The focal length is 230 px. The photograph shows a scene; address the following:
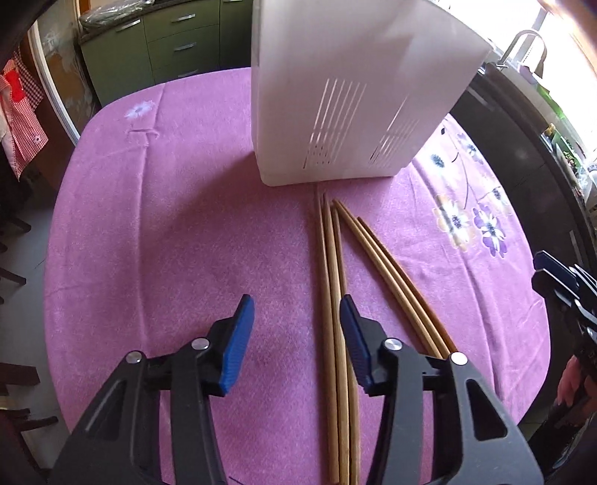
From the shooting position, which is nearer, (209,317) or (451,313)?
(209,317)

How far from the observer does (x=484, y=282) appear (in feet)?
0.566

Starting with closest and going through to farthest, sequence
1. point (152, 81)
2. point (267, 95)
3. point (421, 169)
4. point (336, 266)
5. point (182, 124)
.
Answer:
point (267, 95), point (336, 266), point (182, 124), point (421, 169), point (152, 81)

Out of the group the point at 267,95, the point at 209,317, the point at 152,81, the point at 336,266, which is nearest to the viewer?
the point at 267,95

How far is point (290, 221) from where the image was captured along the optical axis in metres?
0.166

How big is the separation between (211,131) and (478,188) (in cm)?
33.0

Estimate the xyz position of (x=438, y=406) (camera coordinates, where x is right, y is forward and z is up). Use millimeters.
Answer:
(50, 54, -57)

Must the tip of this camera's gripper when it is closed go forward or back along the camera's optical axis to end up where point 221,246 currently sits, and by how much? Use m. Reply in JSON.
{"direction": "forward", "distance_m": 0.021}

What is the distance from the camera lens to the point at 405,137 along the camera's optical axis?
14.5 centimetres

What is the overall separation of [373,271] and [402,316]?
4.1cm

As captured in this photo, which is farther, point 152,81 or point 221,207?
point 152,81

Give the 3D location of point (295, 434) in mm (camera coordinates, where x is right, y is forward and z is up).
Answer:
(-1, 109, -120)

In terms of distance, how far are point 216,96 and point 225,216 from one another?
0.560 feet

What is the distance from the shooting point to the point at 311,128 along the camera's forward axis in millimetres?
124

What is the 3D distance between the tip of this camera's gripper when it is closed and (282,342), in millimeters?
27

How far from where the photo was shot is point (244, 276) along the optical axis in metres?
0.146

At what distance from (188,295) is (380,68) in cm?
17.4

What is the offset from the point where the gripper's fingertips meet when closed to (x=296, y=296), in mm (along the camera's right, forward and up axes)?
(0, 15, 1)

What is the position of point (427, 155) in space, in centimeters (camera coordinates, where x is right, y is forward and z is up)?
(15.8, 22.8, 10.7)

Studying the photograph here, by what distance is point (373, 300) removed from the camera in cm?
15.2

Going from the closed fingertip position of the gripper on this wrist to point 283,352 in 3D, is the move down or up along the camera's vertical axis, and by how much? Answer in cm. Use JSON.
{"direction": "down", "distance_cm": 3.2}

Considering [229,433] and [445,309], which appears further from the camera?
[445,309]

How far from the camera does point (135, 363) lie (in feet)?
0.198

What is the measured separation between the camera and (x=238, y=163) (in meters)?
0.181

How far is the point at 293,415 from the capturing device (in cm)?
11.5

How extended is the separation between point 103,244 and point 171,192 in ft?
0.239

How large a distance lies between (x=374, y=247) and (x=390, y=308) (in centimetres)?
4.6
